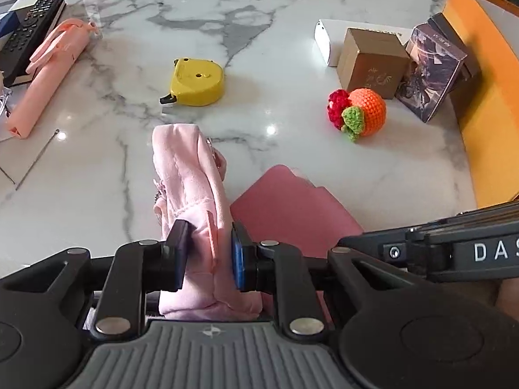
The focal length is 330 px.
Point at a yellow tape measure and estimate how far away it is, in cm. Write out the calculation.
Location: (197, 82)
Opposite edges: (170, 81), (224, 83)
Span in pixels = √((224 - 170)² + (83 - 81)²) = 54 px
Actual span ≈ 5.1 cm
Depth = focal length × actual span / span in pixels = 330 × 5.1 / 54 = 31.2 cm
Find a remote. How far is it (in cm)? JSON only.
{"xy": [34, 29], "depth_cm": 38.1}
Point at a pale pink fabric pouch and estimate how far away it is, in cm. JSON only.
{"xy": [184, 166], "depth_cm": 15.9}
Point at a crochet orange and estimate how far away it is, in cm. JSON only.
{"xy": [368, 111], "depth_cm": 25.9}
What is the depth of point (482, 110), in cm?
24.6
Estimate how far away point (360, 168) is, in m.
0.27
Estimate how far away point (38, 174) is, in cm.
27.1
